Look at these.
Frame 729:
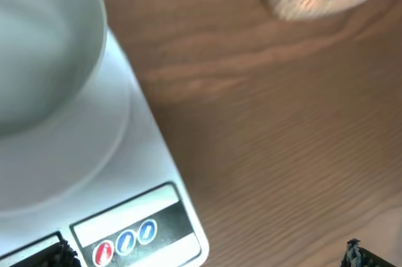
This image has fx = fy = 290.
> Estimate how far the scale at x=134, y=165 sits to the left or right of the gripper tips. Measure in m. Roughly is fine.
It comes to 0.05 meters to the left.
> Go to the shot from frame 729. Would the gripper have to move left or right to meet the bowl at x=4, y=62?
Left, I think.
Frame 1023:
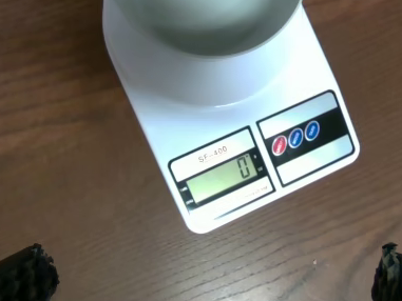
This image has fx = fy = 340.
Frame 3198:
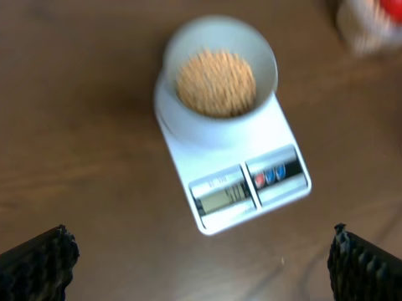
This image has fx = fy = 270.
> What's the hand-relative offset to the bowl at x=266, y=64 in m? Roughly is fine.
0.07 meters to the right, 0.03 meters up and 0.24 meters forward to get there.
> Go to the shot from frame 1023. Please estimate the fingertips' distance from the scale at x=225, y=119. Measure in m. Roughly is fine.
Looks like 0.17 meters.
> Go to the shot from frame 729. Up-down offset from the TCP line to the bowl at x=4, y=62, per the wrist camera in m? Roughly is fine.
Should be 0.05 meters up.
